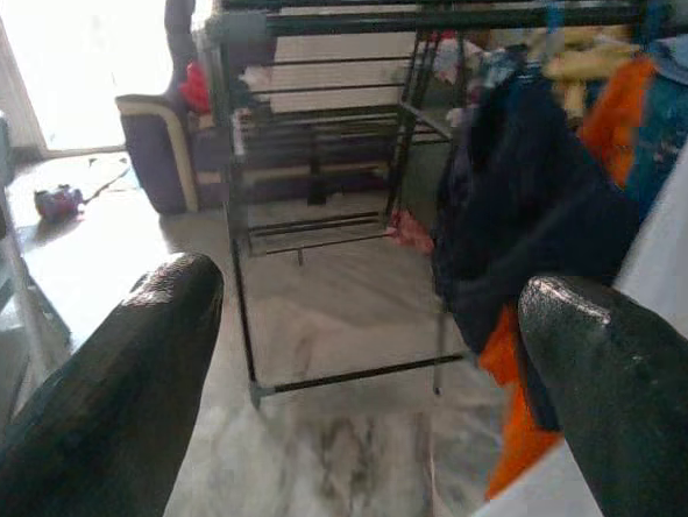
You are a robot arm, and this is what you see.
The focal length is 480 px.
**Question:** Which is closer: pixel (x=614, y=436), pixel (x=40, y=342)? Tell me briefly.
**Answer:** Between pixel (x=614, y=436) and pixel (x=40, y=342), the one more in the foreground is pixel (x=614, y=436).

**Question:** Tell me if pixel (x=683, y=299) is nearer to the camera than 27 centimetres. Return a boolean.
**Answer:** false

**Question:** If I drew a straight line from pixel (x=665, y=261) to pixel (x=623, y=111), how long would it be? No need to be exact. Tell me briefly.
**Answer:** Between pixel (x=665, y=261) and pixel (x=623, y=111), the distance is 22 centimetres.

